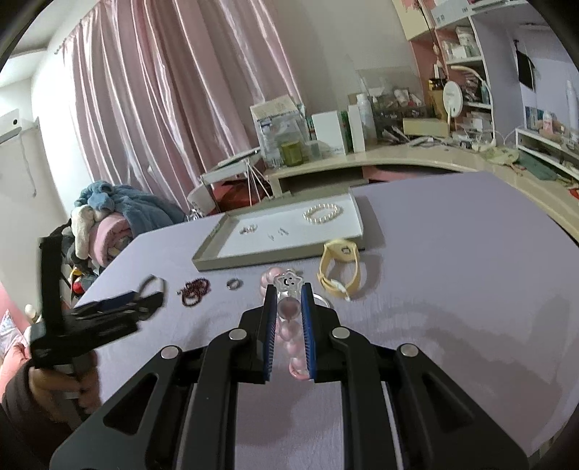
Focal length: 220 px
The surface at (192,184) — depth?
1.239 meters
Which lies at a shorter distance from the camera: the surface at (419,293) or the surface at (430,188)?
The surface at (419,293)
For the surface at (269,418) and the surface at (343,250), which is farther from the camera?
The surface at (343,250)
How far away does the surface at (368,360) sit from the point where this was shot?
0.057 meters
